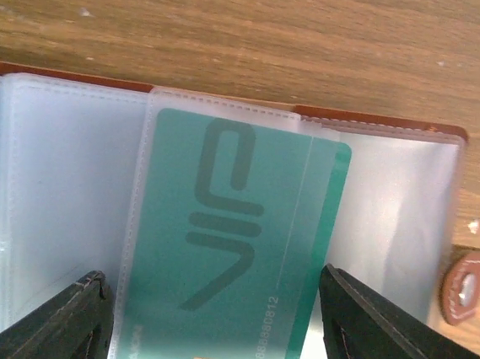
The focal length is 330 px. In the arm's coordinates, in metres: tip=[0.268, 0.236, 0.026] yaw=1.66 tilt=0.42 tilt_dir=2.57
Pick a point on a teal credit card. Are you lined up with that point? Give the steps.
Teal credit card: pixel (240, 208)
Going straight down, the gripper lands at: (217, 289)
Offset right in the image ≈ 0.005 m
Offset up in the image ≈ 0.025 m
Image right, in the arm's axes = (cos(yaw), sin(yaw)) = (cos(1.66), sin(1.66)) = (-0.089, 0.996)
Image up, in the arm's axes = (-sin(yaw), cos(yaw)) = (-0.996, -0.089)
Move = offset right × image right + offset up × image up = 0.005 × (-0.089, 0.996) + 0.025 × (-0.996, -0.089) = (-0.025, 0.003) m
Goal = tip + move = (0.268, 0.236) + (-0.025, 0.003) = (0.243, 0.239) m
Length of the move = √((-0.025)² + 0.003²) = 0.025 m
Lined up (within 0.02 m)? 0.025 ≥ 0.02, so no
